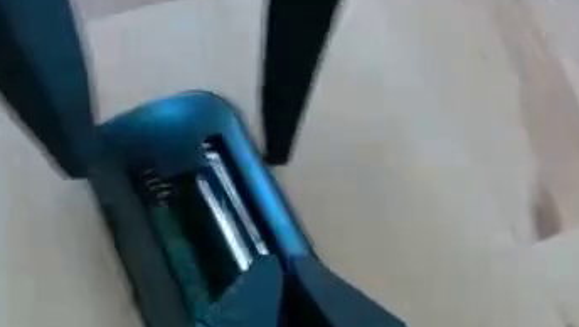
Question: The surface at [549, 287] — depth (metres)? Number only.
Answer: 0.132

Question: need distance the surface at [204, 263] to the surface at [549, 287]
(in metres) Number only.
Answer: 0.080

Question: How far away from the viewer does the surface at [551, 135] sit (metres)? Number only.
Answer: 0.149

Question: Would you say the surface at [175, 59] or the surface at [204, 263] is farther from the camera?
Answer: surface at [175, 59]

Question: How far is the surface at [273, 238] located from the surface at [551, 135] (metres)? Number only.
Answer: 0.080

